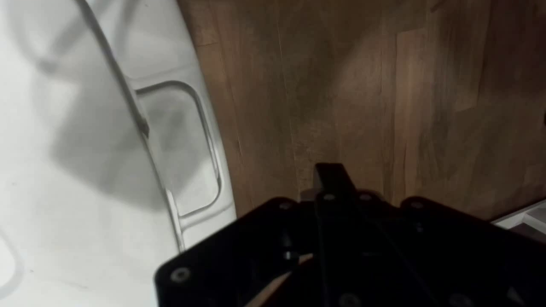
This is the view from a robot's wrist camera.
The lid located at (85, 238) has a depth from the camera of 0.187m.
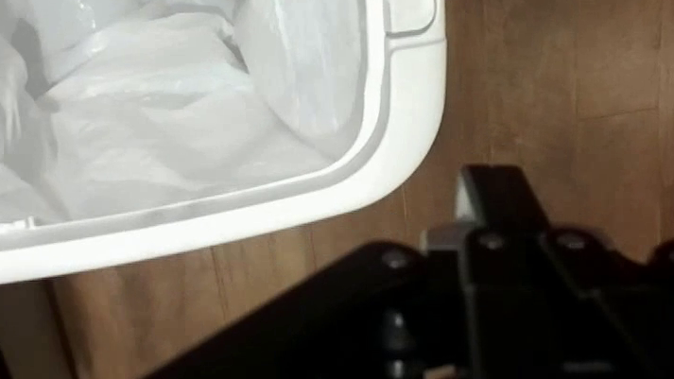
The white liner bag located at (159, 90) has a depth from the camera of 0.397m.
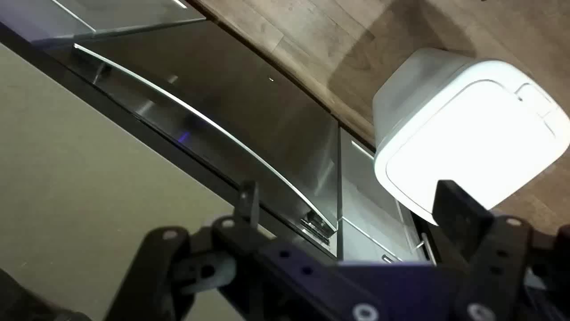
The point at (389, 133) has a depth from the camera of 0.862m.
